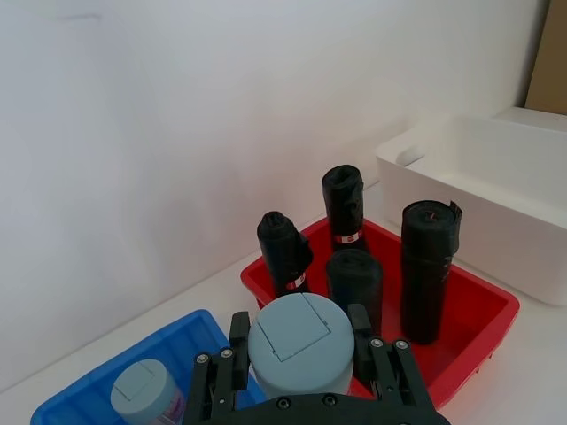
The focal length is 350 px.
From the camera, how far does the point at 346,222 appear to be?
1.254 feet

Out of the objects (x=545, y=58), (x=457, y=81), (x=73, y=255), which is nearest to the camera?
(x=73, y=255)

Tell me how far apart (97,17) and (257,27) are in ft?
0.564

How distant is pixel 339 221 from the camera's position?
1.257 ft

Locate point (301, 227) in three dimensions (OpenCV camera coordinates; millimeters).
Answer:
(27, 33, 586)

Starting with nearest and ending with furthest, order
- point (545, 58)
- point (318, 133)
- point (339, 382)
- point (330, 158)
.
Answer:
point (339, 382), point (318, 133), point (330, 158), point (545, 58)

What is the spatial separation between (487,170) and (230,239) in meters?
0.422

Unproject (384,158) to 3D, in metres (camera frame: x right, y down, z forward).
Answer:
(0.152, -0.077, 0.534)

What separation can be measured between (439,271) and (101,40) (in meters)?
0.381

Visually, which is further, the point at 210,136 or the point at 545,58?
the point at 545,58

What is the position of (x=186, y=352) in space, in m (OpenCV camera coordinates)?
(-0.108, 0.158, 0.380)

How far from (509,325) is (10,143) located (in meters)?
0.484

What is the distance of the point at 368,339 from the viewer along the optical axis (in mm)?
160

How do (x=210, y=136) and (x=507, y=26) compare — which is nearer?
(x=210, y=136)

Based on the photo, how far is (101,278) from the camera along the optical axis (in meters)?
0.419

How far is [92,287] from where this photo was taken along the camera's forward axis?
41.6 cm

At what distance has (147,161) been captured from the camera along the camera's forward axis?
39.9 cm

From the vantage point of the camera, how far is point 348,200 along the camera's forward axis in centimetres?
36.2

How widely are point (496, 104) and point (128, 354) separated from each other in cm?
86.0

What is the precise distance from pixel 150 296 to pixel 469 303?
38.9 cm

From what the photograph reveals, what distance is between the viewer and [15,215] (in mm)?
344

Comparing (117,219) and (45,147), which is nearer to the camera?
(45,147)

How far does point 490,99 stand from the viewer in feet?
2.506
